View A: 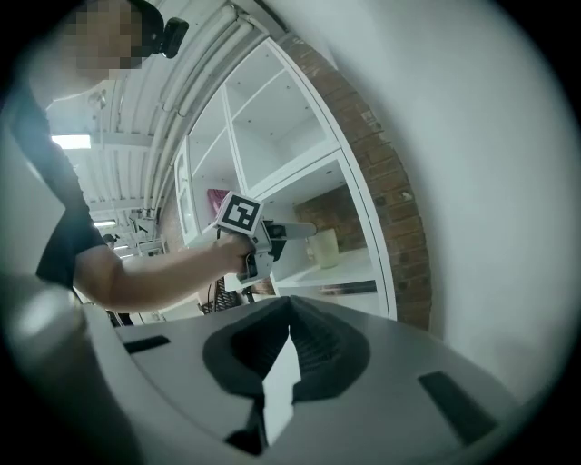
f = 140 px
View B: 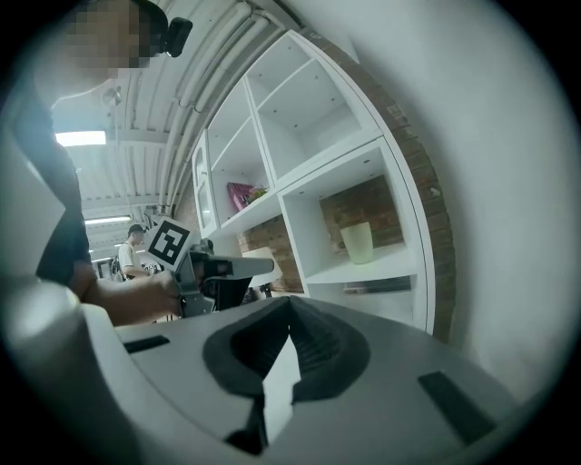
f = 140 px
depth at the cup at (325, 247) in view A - 13.4 inches
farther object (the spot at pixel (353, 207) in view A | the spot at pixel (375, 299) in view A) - the spot at pixel (353, 207) in view A
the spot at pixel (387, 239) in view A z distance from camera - 18.2 inches
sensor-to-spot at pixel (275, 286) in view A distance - 14.5 inches
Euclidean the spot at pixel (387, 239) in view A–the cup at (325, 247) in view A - 12.1 inches
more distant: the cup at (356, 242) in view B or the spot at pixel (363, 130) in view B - the cup at (356, 242) in view B
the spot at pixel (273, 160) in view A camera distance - 20.7 inches
